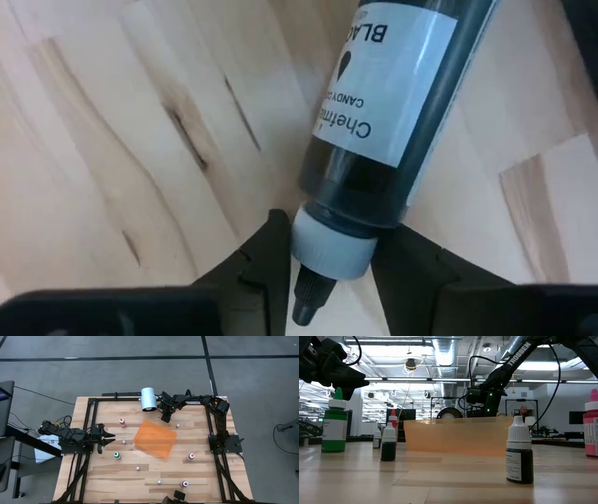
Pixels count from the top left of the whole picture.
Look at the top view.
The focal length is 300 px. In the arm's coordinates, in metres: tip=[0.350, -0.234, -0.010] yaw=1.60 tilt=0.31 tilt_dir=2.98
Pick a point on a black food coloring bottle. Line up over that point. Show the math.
Black food coloring bottle: pixel (397, 103)
Going straight down, the gripper lands at: (330, 223)
Gap right in the image ≈ 0.010 m
Gap up in the image ≈ 0.037 m
Image right, in the arm's axes = (cos(yaw), sin(yaw)) = (cos(1.60), sin(1.60)) = (-0.029, 1.000)
Image up, in the arm's axes = (-sin(yaw), cos(yaw)) = (-1.000, -0.029)
Move = gap right * image right + gap up * image up = 0.010 * (-0.029, 1.000) + 0.037 * (-1.000, -0.029) = (-0.037, 0.009) m
New position = tip + move = (0.350, -0.234) + (-0.037, 0.009) = (0.313, -0.225) m
Length of the move = sqrt((-0.037)^2 + 0.009^2) = 0.038 m
Already lined up (within 0.02 m)? 0.038 >= 0.02, so no
